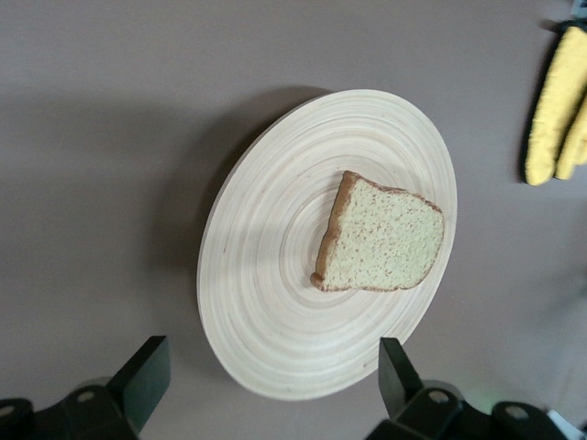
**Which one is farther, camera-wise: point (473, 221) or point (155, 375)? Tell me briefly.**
It would be point (473, 221).

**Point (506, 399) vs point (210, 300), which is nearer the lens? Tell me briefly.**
That's point (210, 300).

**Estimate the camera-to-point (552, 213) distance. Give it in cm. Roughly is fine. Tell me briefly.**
Depth: 68 centimeters.

